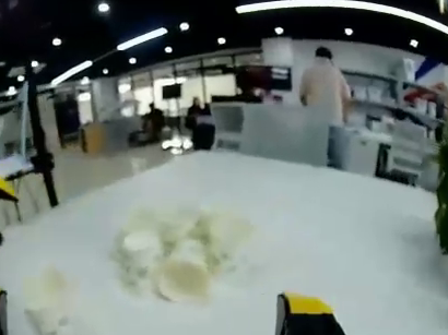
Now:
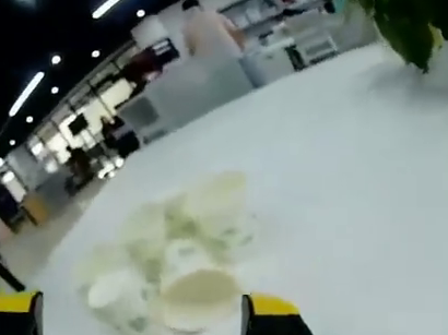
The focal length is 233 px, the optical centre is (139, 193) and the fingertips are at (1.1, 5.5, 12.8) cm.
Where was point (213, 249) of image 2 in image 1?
[209, 260]
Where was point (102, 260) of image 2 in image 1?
[142, 223]
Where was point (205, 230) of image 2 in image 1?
[213, 246]
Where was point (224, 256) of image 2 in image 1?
[212, 269]
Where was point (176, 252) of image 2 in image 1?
[188, 247]
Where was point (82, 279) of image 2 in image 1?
[122, 226]
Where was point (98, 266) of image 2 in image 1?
[138, 225]
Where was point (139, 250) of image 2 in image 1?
[166, 231]
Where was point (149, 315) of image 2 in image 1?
[150, 272]
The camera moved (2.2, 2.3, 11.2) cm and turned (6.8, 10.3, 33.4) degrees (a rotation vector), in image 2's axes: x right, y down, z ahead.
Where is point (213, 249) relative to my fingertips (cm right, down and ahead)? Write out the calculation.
Same point in image 1: (209, 260)
Lens distortion: too large to triangulate
Depth ≈ 22.7 cm
Right of the camera ≈ 7.6 cm
Down from the camera ≈ 5.7 cm
From the fingertips = (right, down, depth) - fingertips = (7.6, 5.7, 22.7) - (1.1, 5.5, 12.8) = (6.5, 0.2, 9.9) cm
Between the fingers? no
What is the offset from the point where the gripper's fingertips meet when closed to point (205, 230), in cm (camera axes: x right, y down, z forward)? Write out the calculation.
Same point in image 1: (213, 246)
Lens distortion: small
With the camera's turn undone = (213, 246) rotated by (-6.8, -10.3, -33.4) degrees = (196, 234)
Shift in x = 196 - 205 = -9 px, too small to triangulate
Depth ≈ 22.2 cm
Right of the camera ≈ 6.5 cm
Down from the camera ≈ 3.7 cm
From the fingertips = (right, down, depth) - fingertips = (6.5, 3.7, 22.2) - (1.1, 5.5, 12.8) = (5.4, -1.8, 9.4) cm
Between the fingers? no
